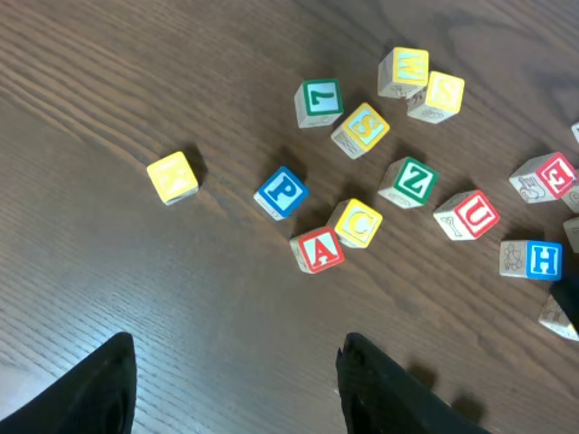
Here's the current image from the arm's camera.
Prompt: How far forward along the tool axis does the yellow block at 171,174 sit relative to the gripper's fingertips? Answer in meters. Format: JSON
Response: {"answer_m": 0.214}

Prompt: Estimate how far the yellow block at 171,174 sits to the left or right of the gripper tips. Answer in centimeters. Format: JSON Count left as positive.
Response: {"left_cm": 4.8}

